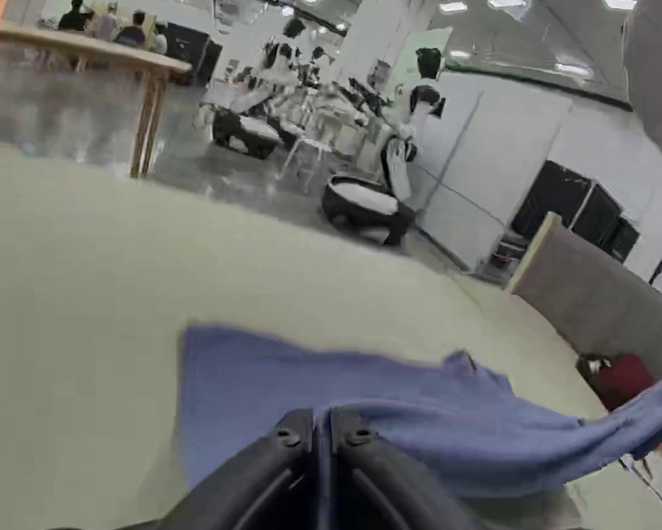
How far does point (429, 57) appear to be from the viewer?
2289 millimetres

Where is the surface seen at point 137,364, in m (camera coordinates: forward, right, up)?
(0.369, -0.224, -0.118)

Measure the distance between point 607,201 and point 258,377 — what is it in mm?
4861

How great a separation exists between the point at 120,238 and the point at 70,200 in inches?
6.84

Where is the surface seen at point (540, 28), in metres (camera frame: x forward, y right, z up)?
(6.293, 4.944, 5.449)

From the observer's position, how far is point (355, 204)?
8.298 ft

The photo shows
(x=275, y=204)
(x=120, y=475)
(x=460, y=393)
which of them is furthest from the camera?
(x=275, y=204)

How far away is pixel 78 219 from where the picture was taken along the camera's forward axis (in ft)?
1.845

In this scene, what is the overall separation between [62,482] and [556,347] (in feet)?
4.126

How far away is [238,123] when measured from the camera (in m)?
3.300

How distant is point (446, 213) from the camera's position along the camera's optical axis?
3369mm

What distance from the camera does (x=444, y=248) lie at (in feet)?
10.898

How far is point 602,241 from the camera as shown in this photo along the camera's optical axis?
391.4cm

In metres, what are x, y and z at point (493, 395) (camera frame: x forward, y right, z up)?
(0.576, 0.289, -0.232)

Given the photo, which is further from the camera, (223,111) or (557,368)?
(223,111)

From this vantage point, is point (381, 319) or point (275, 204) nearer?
point (381, 319)

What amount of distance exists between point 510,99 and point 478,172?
76.4 centimetres

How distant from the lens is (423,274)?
112.3cm

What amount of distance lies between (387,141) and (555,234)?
159.4 centimetres

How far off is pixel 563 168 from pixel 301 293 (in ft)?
14.786

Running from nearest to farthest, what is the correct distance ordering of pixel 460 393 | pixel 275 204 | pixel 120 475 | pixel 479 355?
1. pixel 120 475
2. pixel 460 393
3. pixel 479 355
4. pixel 275 204

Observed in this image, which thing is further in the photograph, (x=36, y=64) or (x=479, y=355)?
(x=36, y=64)

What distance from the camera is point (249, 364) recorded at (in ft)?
1.501
